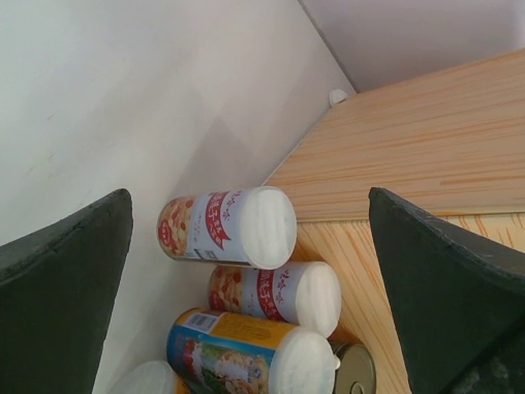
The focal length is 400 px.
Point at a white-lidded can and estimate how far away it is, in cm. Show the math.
Location: (239, 226)
Edges: (227, 191), (227, 263)
Apparent size = 263 − 191 = 72 px
Actual size ≈ 5.8 cm
Depth = focal length × actual size / apparent size = 400 × 5.8 / 72 = 32.2 cm
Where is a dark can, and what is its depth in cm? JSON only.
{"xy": [357, 372], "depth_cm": 39.9}
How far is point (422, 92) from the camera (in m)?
0.500
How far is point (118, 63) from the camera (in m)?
0.386
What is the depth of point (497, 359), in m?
0.074
